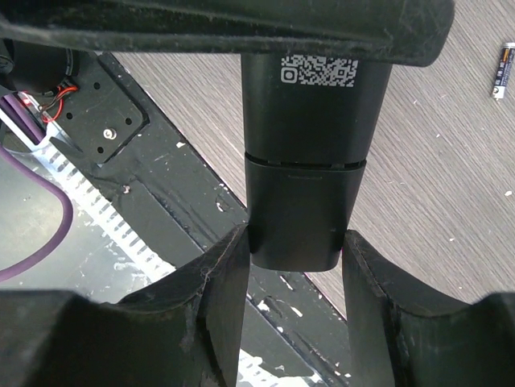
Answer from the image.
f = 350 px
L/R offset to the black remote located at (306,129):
0.4cm right
